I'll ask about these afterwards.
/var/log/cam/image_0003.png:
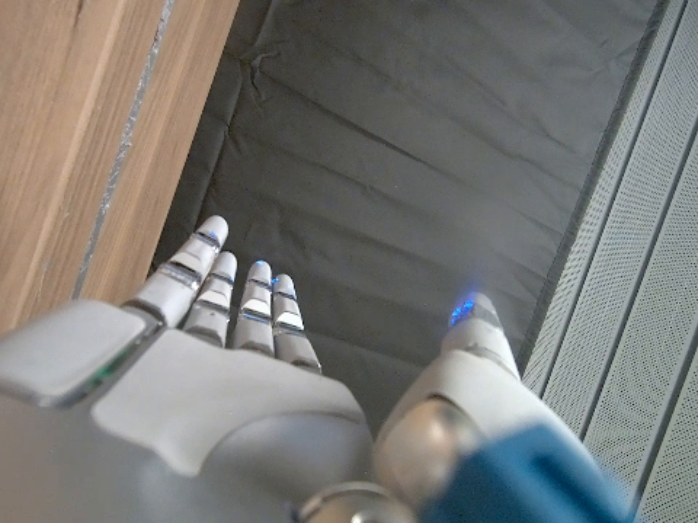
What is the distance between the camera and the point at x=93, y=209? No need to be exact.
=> 28 cm
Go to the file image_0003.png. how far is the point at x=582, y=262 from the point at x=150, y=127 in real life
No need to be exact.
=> 172 cm
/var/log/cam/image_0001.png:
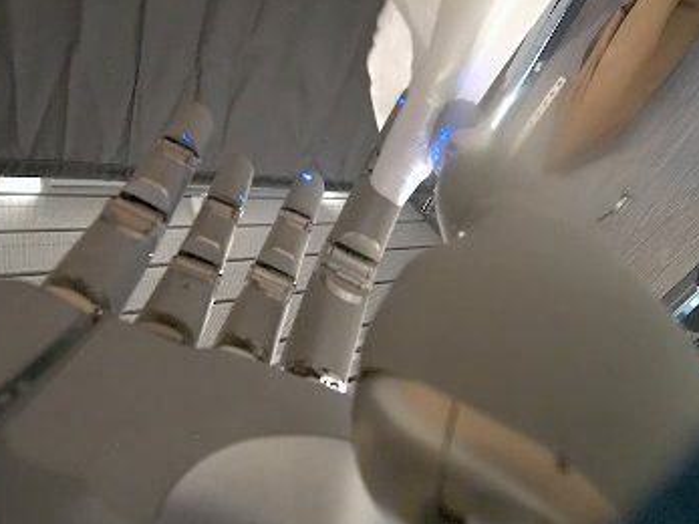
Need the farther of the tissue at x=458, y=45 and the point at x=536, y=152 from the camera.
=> The point at x=536, y=152
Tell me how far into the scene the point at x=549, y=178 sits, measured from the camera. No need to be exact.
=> 205 cm
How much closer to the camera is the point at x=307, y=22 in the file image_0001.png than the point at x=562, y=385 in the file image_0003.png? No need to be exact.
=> 70 cm
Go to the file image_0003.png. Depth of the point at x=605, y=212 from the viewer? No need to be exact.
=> 155 cm
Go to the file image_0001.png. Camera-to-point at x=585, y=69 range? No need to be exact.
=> 183 cm
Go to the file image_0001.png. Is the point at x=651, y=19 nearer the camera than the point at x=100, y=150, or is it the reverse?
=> The point at x=100, y=150
